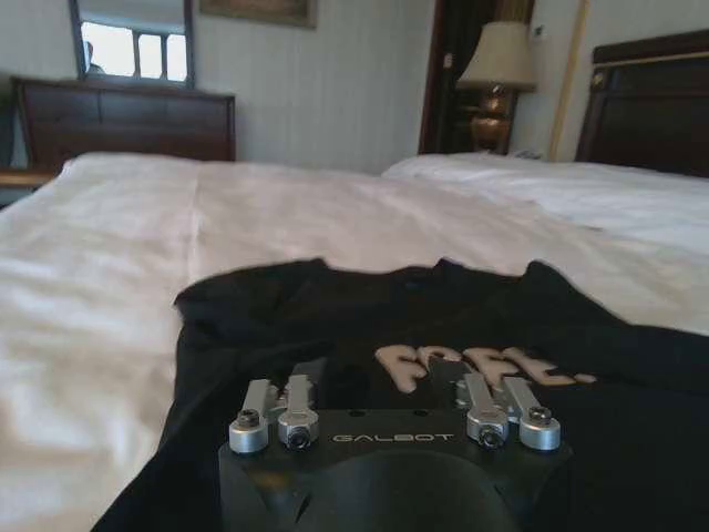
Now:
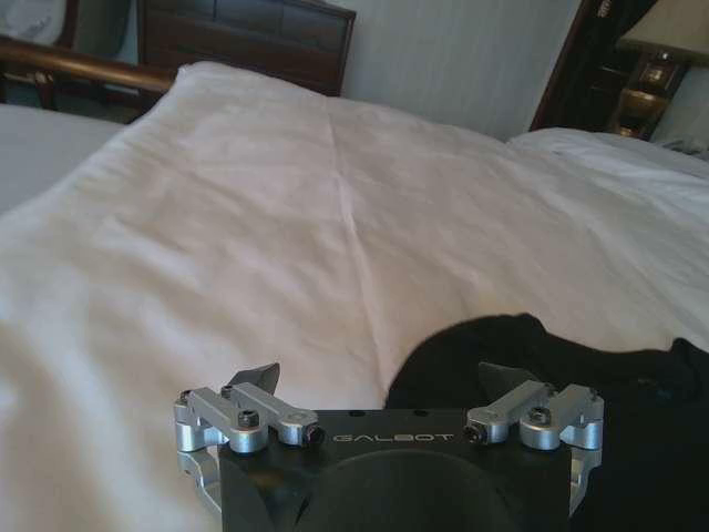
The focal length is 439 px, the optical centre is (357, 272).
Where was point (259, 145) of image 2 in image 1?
[128, 200]
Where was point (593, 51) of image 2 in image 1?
[449, 95]
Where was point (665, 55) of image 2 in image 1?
[496, 88]
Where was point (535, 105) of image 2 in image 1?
[416, 146]
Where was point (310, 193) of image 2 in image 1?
[167, 221]
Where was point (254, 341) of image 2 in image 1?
[98, 296]
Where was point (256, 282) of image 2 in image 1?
[106, 269]
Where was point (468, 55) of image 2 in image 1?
[346, 115]
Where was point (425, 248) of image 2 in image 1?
[257, 239]
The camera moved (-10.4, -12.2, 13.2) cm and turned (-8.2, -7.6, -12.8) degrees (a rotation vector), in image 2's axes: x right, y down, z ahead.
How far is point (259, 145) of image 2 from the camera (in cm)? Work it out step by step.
Match in image 1: (128, 200)
Lens distortion: small
Corrected for the turn = (128, 200) rotated by (8.2, 7.6, 12.8) degrees = (217, 97)
Disparity in y = 97 − 145 = -48 px
Pixels from centre = 97 − 272 = -175 px
Depth = (focal length × move down − pixels from centre × move ahead) ÷ disparity = (439 × (-12.2) − (-175) × 13.2) ÷ (-48) = (-5355.8 − (-2310)) ÷ (-48) = -3045.8 ÷ (-48) = 63.5 cm
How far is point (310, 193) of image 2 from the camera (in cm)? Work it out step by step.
Match in image 1: (167, 221)
Lens distortion: small
Corrected for the turn = (167, 221) rotated by (8.2, 7.6, 12.8) degrees = (250, 126)
Disparity in y = 126 − 193 = -67 px
Pixels from centre = 126 − 272 = -146 px
Depth = (focal length × move down − pixels from centre × move ahead) ÷ disparity = (439 × (-12.2) − (-146) × 13.2) ÷ (-67) = (-5355.8 − (-1927.2)) ÷ (-67) = -3428.6 ÷ (-67) = 51.2 cm
